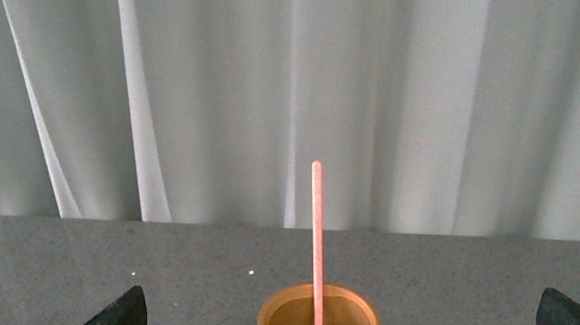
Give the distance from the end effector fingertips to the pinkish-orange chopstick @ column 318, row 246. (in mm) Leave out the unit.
244
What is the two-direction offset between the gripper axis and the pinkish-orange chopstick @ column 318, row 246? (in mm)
right 9, then down 136
